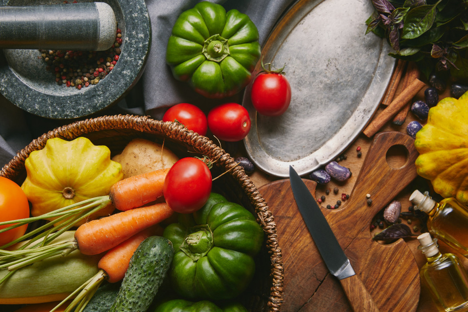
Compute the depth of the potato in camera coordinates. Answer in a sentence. The image puts the potato at a depth of 47.5 cm.
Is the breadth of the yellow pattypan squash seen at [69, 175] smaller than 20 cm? yes
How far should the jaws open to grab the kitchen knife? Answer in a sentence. In reality, the kitchen knife is 2.4 cm wide.
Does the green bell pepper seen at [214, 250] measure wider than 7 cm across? yes
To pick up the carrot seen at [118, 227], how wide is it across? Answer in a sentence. To grasp the carrot seen at [118, 227], the gripper must open about 2.9 cm.
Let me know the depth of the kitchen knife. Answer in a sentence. The kitchen knife appears at a camera distance of 48.5 cm.
